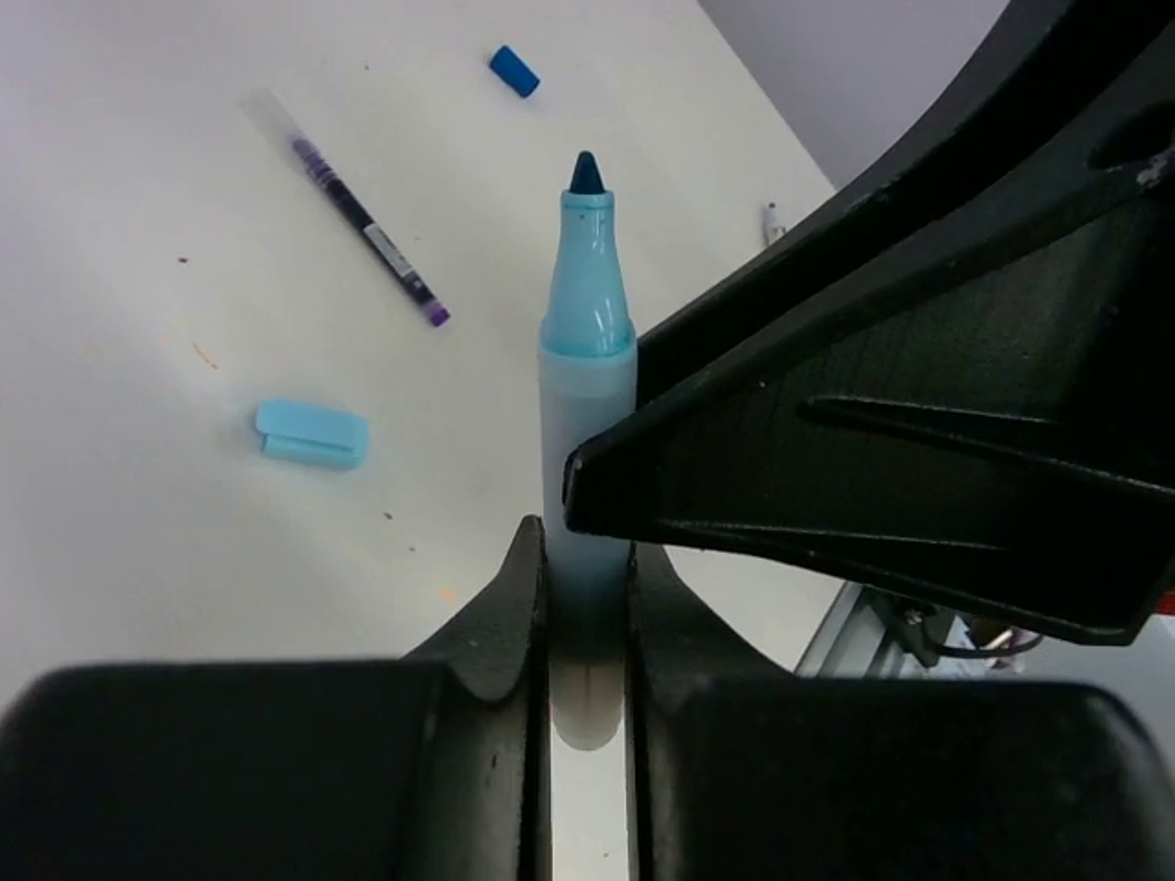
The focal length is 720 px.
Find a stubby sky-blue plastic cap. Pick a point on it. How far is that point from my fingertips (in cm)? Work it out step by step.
Where the fingertips would meet: at (589, 534), depth ≈ 14.9 cm
Stubby sky-blue plastic cap: at (300, 432), depth ≈ 28.5 cm
Ahead = object depth - fingertip depth = 28.5 - 14.9 = 13.6 cm
Right of the fingertips ≈ -11.7 cm
Down from the fingertips ≈ -2.4 cm
Total distance = sqrt(ahead^2 + right^2 + down^2) = sqrt(13.6^2 + (-11.7)^2 + (-2.4)^2) = 18.1 cm
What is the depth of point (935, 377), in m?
0.094
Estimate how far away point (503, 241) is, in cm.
41.0
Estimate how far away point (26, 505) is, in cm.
23.8
